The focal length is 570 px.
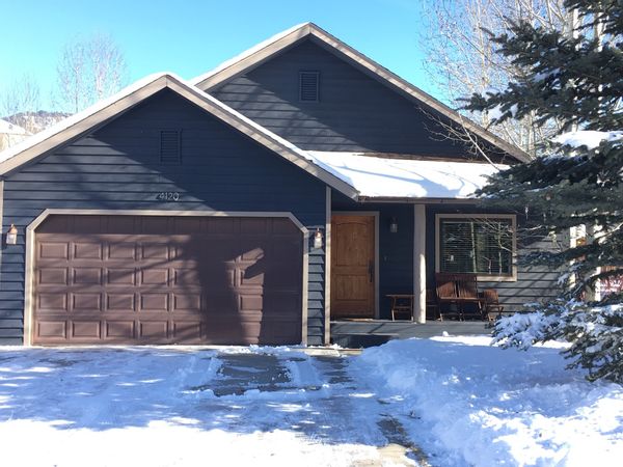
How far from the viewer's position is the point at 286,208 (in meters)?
10.5

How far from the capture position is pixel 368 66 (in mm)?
12328

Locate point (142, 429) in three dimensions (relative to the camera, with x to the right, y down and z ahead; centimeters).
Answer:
(-165, 191, 560)

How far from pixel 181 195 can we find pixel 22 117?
27.7 m

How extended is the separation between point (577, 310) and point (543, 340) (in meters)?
0.58

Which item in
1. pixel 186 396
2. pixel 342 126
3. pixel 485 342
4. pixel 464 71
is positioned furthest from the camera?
pixel 464 71

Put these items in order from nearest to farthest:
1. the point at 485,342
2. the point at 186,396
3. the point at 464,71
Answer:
the point at 186,396 → the point at 485,342 → the point at 464,71

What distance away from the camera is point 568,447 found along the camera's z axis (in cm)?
434

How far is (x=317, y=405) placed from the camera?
21.5 feet

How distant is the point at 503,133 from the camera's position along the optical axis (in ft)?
53.1

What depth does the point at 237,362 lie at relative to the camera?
29.1 feet

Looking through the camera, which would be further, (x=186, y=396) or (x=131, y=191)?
(x=131, y=191)

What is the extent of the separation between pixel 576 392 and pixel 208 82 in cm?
937

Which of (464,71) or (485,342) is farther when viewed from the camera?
(464,71)

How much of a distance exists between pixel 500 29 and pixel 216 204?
952cm

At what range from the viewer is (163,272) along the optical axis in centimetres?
1044

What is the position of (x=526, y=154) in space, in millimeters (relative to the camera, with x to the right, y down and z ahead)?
(4201, -1549, 11180)

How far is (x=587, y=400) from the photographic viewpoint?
18.1 feet

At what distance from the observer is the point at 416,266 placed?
35.9 ft

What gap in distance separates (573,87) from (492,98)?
97cm

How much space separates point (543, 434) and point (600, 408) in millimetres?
874

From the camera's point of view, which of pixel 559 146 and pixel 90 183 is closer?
pixel 559 146

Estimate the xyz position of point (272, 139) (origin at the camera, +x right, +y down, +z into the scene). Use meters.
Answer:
(-0.68, -1.65, 10.04)
